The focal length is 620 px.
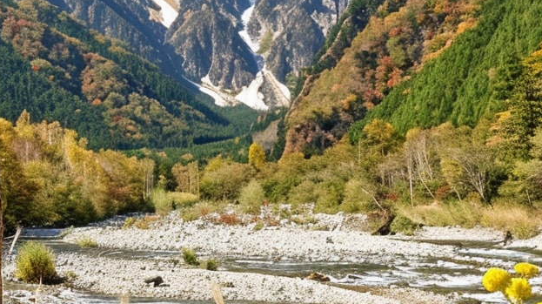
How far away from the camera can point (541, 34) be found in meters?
52.4

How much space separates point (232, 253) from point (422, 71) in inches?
2090

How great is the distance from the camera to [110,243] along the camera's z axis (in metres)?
30.7

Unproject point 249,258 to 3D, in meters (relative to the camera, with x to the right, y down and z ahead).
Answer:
(-0.98, 4.25, 25.20)

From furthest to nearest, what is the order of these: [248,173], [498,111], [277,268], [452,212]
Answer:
[248,173] → [498,111] → [452,212] → [277,268]

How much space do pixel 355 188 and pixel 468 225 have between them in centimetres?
1203

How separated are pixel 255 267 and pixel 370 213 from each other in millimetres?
17069

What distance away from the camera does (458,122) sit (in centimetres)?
5490

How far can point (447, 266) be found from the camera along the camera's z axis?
22.2m

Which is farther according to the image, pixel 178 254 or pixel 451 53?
pixel 451 53

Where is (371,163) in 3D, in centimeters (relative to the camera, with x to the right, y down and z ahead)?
(757, 81, 5023)

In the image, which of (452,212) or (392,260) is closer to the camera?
(392,260)

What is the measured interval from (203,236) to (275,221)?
8743mm

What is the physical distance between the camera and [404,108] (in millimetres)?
68771

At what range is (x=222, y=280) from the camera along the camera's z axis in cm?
1813

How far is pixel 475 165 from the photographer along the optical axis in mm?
37285

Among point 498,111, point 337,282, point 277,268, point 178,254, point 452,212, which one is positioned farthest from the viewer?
point 498,111

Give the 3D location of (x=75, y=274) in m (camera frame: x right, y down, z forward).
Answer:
(-6.10, 3.81, 18.66)

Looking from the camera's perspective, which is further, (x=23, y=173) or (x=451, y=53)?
(x=451, y=53)

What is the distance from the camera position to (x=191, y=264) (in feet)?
73.3

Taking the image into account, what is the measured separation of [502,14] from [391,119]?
1650 centimetres

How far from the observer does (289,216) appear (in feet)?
139

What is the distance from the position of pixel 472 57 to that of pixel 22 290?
59.1 metres
